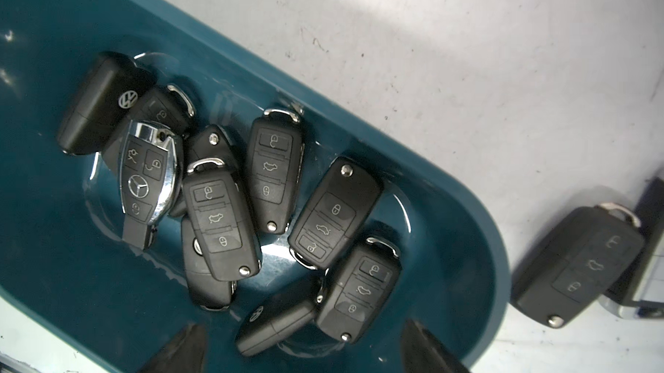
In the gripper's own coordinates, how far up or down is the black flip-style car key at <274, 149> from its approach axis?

4.8 cm up

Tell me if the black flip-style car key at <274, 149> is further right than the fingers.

No

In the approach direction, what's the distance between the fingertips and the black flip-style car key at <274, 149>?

7.1 cm

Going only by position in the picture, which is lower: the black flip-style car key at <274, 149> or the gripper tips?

The gripper tips

